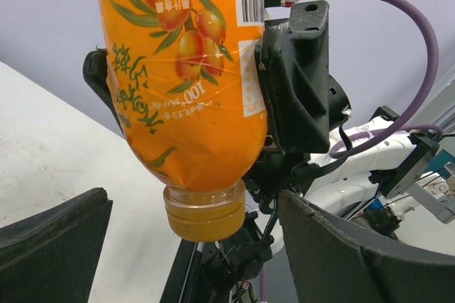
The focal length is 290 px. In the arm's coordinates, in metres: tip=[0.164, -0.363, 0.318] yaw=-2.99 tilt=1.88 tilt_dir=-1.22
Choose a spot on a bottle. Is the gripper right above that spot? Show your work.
Bottle: at (183, 78)
Where the gripper would land: (192, 194)
Offset right in the picture ≈ -0.034 m
Offset up in the picture ≈ -0.018 m (measured in the arm's xy plane; from this camera angle, the point appears above the landing spot)
Picture right, in the arm's axes = (cos(yaw), sin(yaw)) = (cos(-2.99), sin(-2.99)) = (-0.989, -0.151)
Picture up, in the arm's axes = (-sin(yaw), cos(yaw)) = (0.151, -0.989)
Move = offset right × picture right + offset up × picture up = -0.034 × (-0.989, -0.151) + (-0.018) × (0.151, -0.989) = (0.031, 0.023) m
New position = tip + move = (0.164, -0.363) + (0.031, 0.023) = (0.195, -0.340) m
Distance to move = √(0.031² + 0.023²) = 0.039 m
Lined up (within 0.02 m)? 0.039 ≥ 0.02, so no
